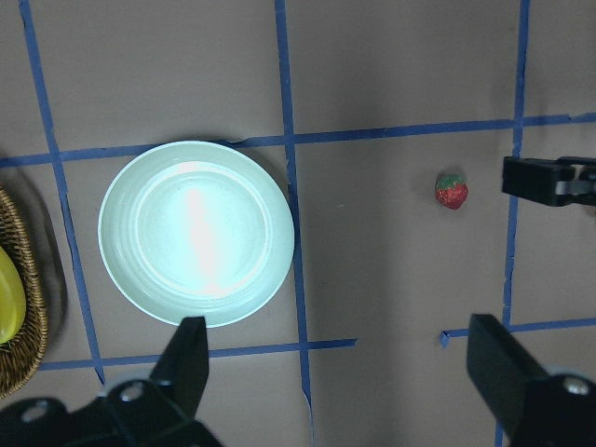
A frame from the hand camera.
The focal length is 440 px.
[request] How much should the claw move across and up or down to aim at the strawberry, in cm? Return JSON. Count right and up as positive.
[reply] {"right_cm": 12.8, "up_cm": 1.4}
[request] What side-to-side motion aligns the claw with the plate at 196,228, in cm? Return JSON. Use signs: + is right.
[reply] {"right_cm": -13.3}
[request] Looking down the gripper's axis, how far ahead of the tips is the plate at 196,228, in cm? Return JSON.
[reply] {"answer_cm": 29.6}
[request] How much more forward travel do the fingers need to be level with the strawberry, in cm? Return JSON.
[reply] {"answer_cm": 29.1}
